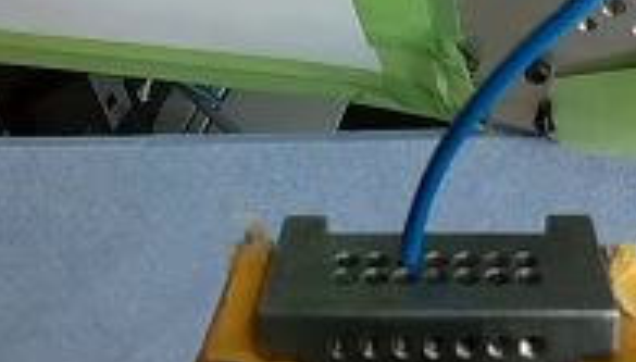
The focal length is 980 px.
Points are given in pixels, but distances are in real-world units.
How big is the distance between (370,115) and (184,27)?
0.325 ft

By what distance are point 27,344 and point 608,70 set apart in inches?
15.16

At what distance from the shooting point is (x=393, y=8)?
39.0 centimetres

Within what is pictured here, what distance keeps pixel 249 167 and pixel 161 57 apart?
0.07m

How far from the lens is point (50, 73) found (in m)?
0.92

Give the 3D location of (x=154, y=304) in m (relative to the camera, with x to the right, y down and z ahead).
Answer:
(-0.087, 0.066, 0.545)

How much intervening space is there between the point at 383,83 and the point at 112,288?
201 mm

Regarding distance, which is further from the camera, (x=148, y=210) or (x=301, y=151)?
(x=148, y=210)

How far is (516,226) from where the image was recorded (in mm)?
463

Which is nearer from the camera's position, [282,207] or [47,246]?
[282,207]

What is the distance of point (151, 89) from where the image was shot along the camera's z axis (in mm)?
1063

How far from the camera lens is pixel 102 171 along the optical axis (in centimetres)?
47.9

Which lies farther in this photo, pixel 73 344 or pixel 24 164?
pixel 73 344

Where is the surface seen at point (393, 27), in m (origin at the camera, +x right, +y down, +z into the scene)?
(0.031, -0.063, 0.401)

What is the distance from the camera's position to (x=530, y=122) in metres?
0.42

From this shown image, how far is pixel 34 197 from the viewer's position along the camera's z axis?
19.78 inches

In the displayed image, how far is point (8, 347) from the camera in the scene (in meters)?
0.60
